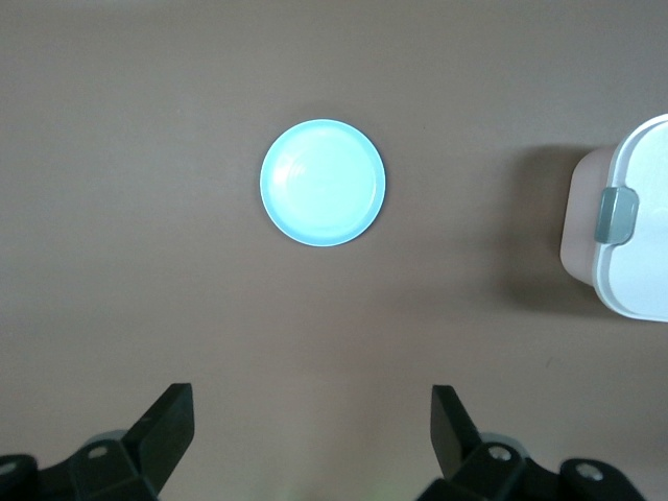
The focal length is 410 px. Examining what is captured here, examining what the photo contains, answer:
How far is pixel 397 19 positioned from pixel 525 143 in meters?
0.261

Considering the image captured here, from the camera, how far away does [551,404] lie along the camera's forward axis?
65.7cm

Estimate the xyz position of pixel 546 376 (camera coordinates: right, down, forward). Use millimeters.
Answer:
(338, 196, 650)

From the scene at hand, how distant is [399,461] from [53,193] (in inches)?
27.81

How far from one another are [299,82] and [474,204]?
318 millimetres

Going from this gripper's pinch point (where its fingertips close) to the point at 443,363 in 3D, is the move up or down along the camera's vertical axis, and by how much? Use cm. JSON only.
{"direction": "down", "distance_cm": 11.3}

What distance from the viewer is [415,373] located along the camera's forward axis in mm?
654

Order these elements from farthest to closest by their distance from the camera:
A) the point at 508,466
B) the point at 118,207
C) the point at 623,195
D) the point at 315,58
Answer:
the point at 118,207, the point at 315,58, the point at 623,195, the point at 508,466

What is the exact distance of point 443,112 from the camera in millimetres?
595

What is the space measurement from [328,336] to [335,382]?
0.259 ft

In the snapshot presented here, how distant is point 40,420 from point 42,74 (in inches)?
22.04

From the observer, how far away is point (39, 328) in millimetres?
657

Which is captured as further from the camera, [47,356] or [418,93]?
[47,356]

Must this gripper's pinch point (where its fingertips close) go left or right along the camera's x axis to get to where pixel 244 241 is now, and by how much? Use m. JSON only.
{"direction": "left", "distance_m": 0.134}

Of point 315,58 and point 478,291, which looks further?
point 478,291

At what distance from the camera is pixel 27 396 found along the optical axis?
0.675m

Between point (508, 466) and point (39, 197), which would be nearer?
point (508, 466)

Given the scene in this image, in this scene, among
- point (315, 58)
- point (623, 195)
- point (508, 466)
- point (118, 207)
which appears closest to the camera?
point (508, 466)

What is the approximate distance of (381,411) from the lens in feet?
2.183

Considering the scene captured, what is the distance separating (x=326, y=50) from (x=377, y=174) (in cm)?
19.5

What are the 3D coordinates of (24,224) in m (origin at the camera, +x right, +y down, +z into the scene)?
(-0.494, -0.047, 0.633)

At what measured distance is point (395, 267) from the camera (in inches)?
24.82

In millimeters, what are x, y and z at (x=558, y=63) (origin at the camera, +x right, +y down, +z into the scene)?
(321, -278, 581)

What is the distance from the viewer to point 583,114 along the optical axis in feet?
1.937

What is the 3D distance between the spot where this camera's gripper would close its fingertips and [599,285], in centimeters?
45.3

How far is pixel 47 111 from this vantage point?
607 mm

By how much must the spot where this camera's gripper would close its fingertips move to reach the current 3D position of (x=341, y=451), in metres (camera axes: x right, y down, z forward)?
(0.018, 0.268, 0.513)
